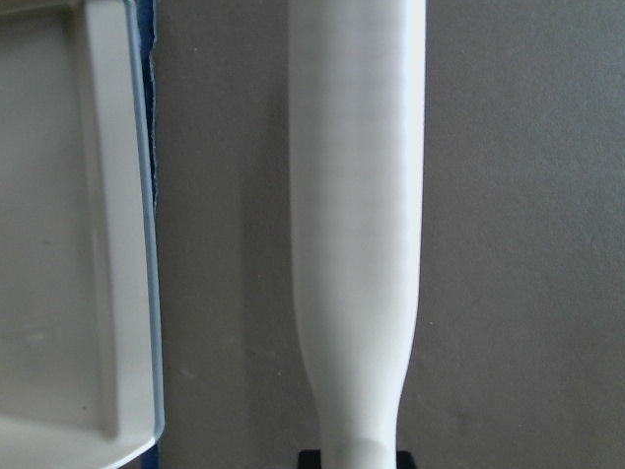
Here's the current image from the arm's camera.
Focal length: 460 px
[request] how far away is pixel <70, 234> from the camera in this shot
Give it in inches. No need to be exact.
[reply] ~9 in
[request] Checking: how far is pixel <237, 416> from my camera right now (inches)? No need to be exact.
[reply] ~10 in
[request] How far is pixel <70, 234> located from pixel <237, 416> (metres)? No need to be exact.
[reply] ~0.13 m
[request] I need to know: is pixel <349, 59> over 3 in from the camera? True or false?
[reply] True
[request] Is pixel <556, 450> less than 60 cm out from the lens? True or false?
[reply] True
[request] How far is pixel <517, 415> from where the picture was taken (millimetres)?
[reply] ~238 mm
